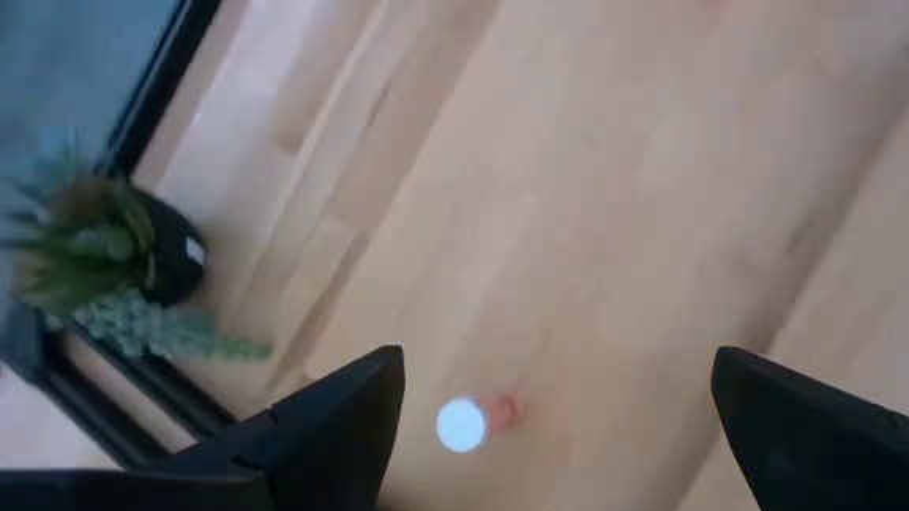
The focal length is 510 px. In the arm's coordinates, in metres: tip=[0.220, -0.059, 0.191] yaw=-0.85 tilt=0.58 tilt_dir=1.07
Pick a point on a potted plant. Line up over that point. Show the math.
Potted plant: pixel (106, 246)
Spot straight below the gripper: (602, 382)
Offset right in the picture ≈ -0.293 m
Offset up in the picture ≈ 0.082 m
Picture right, in the arm's axes = (cos(yaw), sin(yaw)) = (cos(-0.85), sin(-0.85)) = (0.660, -0.751)
Picture up, in the arm's axes = (-sin(yaw), cos(yaw)) = (0.751, 0.660)
Move = offset right × picture right + offset up × picture up = -0.293 × (0.660, -0.751) + 0.082 × (0.751, 0.660) = (-0.132, 0.274) m
Goal = tip + move = (0.220, -0.059) + (-0.132, 0.274) = (0.088, 0.215) m
Distance to move = √((-0.132)² + 0.274²) = 0.304 m
Lined up to begin with (within 0.02 m)? 0.304 ≥ 0.02, so no
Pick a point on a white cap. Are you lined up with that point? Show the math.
White cap: pixel (461, 425)
Spot straight below the gripper: (602, 382)
Offset right in the picture ≈ -0.069 m
Offset up in the picture ≈ -0.022 m
Picture right, in the arm's axes = (cos(yaw), sin(yaw)) = (cos(-0.85), sin(-0.85)) = (0.660, -0.751)
Picture up, in the arm's axes = (-sin(yaw), cos(yaw)) = (0.751, 0.660)
Move = offset right × picture right + offset up × picture up = -0.069 × (0.660, -0.751) + (-0.022) × (0.751, 0.660) = (-0.062, 0.037) m
Goal = tip + move = (0.220, -0.059) + (-0.062, 0.037) = (0.158, -0.022) m
Distance to move = √((-0.062)² + 0.037²) = 0.072 m
Lined up (within 0.02 m)? 0.072 ≥ 0.02, so no
